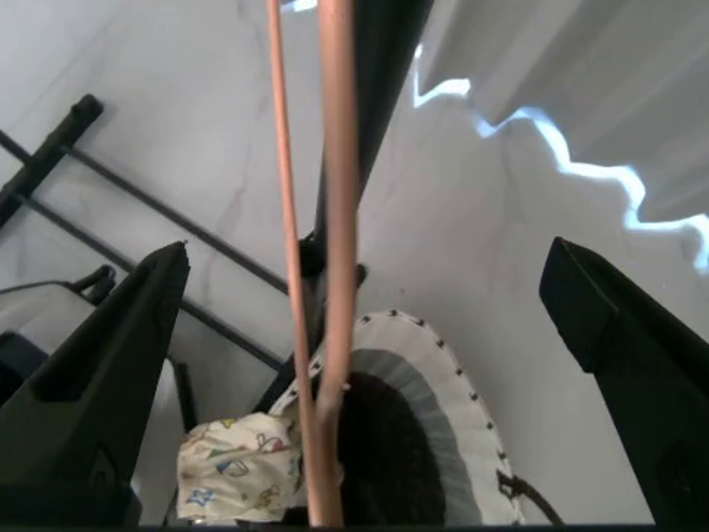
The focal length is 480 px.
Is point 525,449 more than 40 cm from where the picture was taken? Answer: Yes
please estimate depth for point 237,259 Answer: Around 102.7 cm
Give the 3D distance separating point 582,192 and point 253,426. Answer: Around 93.6 cm
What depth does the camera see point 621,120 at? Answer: Around 93.8 cm
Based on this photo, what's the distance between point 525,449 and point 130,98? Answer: Around 117.0 cm
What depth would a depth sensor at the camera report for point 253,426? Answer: Around 52.8 cm
